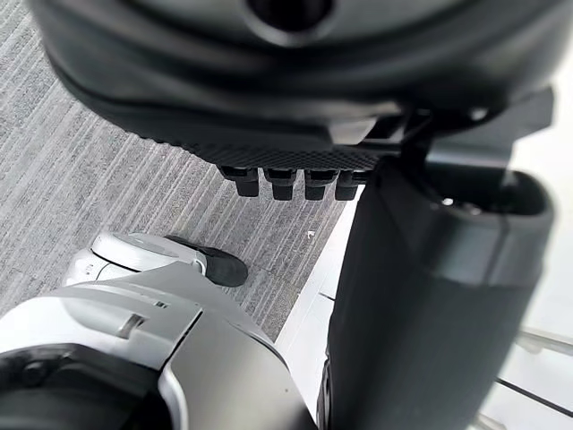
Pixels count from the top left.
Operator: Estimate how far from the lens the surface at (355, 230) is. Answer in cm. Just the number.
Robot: 6.5
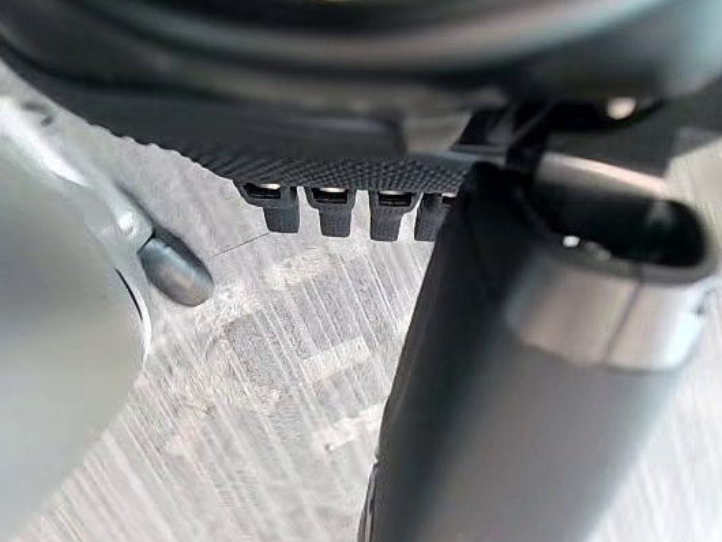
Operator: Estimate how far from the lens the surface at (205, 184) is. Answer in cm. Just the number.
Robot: 54.6
